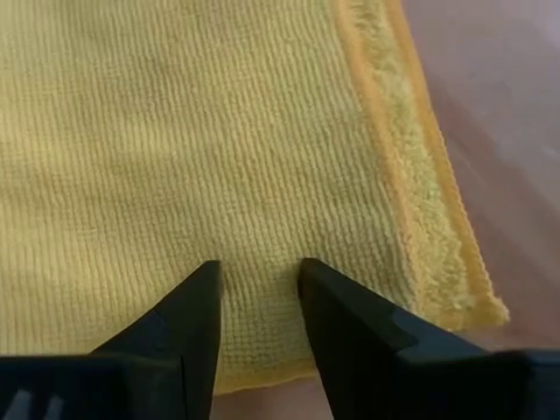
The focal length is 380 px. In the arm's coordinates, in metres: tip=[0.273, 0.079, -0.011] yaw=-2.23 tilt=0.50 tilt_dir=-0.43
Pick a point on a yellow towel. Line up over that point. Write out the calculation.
Yellow towel: pixel (156, 135)
Spot straight below the gripper: (261, 275)
Error right in the picture ≈ -0.032 m
Error up in the picture ≈ 0.043 m
Picture right, in the arm's axes = (cos(yaw), sin(yaw)) = (cos(-2.23), sin(-2.23)) = (-0.612, -0.790)
Picture up, in the arm's axes = (-sin(yaw), cos(yaw)) = (0.790, -0.612)
Move = error right * picture right + error up * picture up = -0.032 * (-0.612, -0.790) + 0.043 * (0.790, -0.612) = (0.054, -0.001) m
Goal = tip + move = (0.273, 0.079) + (0.054, -0.001) = (0.327, 0.078) m
Distance to move = sqrt(0.054^2 + (-0.001)^2) = 0.054 m
Already lined up (within 0.02 m)? 0.054 >= 0.02, so no
